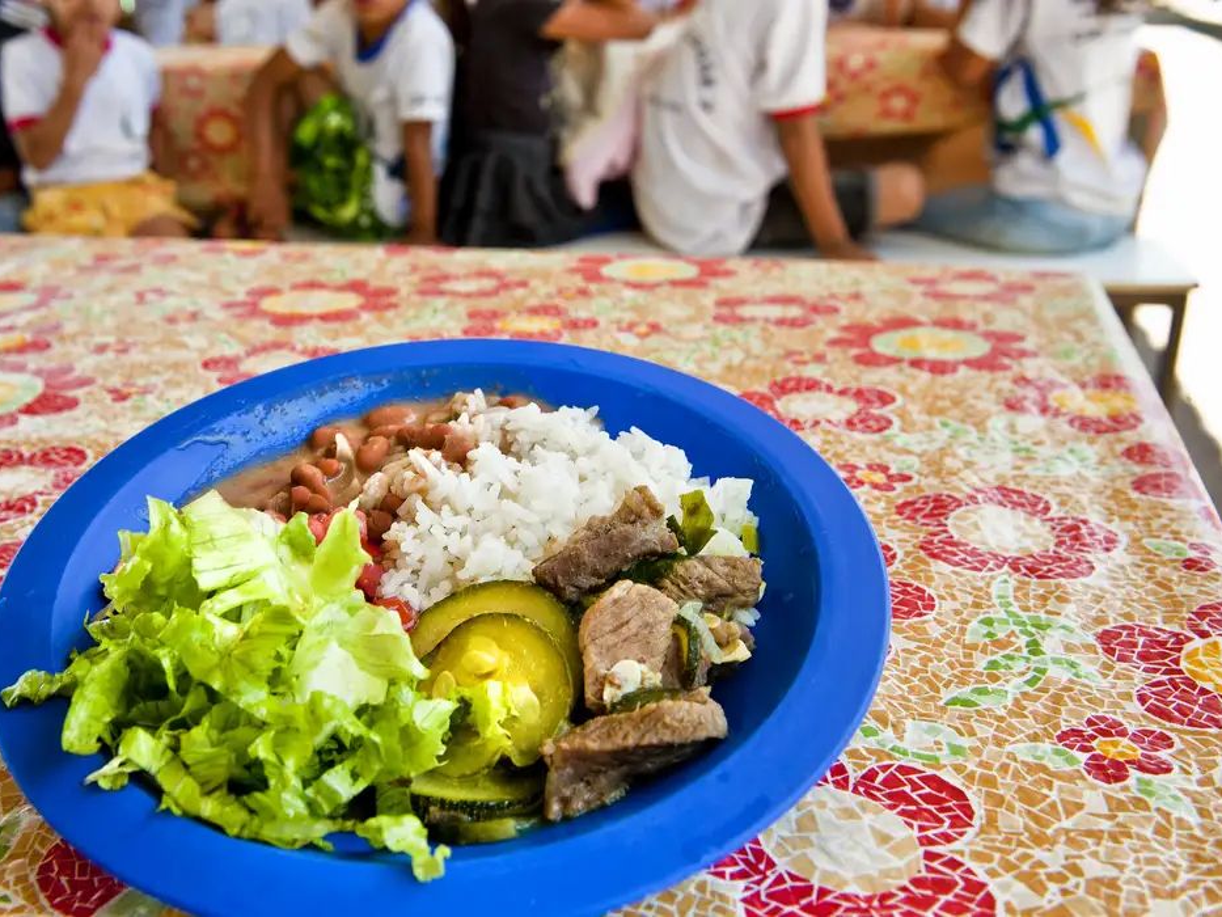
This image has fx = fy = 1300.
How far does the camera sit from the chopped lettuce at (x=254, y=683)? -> 288 mm
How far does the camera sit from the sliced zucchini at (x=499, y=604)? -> 323 mm
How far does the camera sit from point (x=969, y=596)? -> 382 mm
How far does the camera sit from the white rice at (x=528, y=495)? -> 388 mm
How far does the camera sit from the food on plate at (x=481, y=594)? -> 325 mm
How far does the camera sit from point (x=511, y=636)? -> 311 mm
